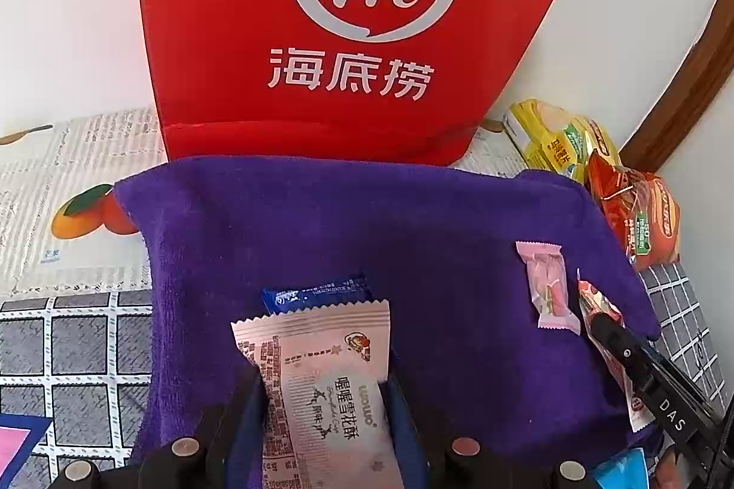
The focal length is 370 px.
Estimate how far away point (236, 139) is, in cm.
21.4
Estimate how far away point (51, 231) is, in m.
0.20
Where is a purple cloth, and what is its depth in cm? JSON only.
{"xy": [228, 228], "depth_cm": 20.0}
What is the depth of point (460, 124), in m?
0.23
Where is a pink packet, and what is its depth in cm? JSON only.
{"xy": [544, 258], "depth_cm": 23.5}
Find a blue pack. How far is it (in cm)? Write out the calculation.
Location: (352, 290)
Edge pixels: (263, 303), (367, 287)
Size in the image = sqrt((367 - 263)^2 + (303 - 287)^2) = 105 px
Actual size: about 5.7 cm
Distance from the camera = focal length * actual size / size in the image = 370 * 5.7 / 105 = 20.1 cm
